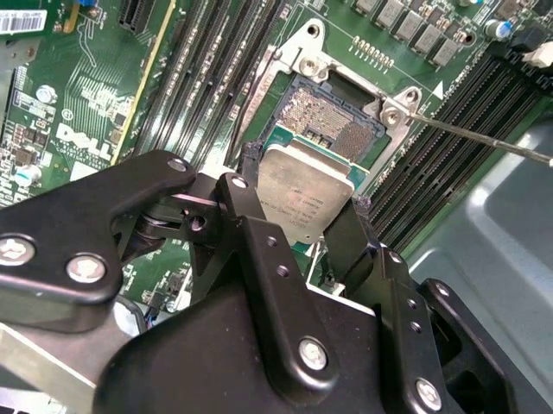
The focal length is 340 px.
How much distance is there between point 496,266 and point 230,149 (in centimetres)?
13.8

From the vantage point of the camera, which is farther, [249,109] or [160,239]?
[249,109]

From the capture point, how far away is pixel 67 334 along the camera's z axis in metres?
0.06

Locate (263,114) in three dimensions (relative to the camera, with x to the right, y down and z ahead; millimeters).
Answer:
(-5, -42, 161)

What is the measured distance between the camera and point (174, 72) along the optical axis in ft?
0.49

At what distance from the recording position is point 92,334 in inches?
2.42

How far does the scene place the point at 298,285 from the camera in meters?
0.08

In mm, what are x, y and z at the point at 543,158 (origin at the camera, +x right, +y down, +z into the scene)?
(76, -13, 96)

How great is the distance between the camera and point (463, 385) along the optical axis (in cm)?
9.4

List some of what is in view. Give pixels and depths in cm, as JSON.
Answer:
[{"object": "thin metal lever", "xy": [485, 141], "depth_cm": 11.8}, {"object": "cpu", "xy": [303, 199], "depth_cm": 14.9}]

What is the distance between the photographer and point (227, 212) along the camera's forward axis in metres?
0.10

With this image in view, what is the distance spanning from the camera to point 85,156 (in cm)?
17.1

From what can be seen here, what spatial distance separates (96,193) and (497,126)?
0.18 metres

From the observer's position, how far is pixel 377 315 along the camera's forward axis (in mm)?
95

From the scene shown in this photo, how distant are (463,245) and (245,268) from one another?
0.473ft

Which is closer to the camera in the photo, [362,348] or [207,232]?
[362,348]

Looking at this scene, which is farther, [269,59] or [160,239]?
[269,59]

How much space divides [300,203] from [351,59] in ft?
0.22
